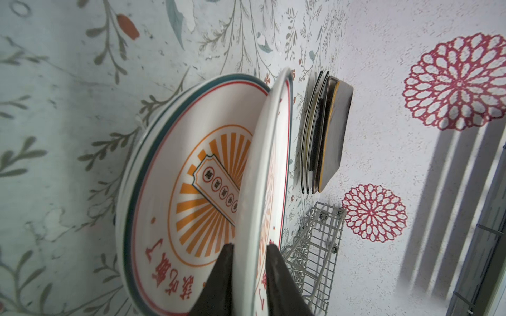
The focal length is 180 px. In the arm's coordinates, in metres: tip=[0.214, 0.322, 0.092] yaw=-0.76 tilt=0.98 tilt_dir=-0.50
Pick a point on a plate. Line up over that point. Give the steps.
Plate: pixel (181, 191)
Where the gripper would land: (188, 220)
Error right in the picture ≈ -0.004 m
Error up in the picture ≈ 0.021 m
Picture right, in the arm's axes = (cos(yaw), sin(yaw)) = (cos(-0.76), sin(-0.76)) = (0.725, -0.689)
Picture up, in the arm's axes = (-sin(yaw), cos(yaw)) = (0.689, 0.725)
Move = error right * picture right + error up * picture up = -0.004 * (0.725, -0.689) + 0.021 * (0.689, 0.725) = (0.012, 0.018) m
Goal = tip + move = (0.214, 0.322) + (0.012, 0.018) = (0.226, 0.340) m
Length of the move = sqrt(0.012^2 + 0.018^2) = 0.022 m
Lined up before the move (within 0.02 m)? 0.022 >= 0.02, so no
